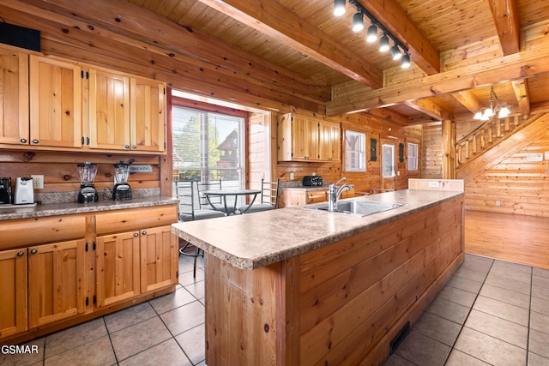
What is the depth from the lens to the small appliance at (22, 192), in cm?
200.2
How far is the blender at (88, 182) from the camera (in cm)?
234.6
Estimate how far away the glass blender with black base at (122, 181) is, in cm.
251.4
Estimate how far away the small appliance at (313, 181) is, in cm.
460.9
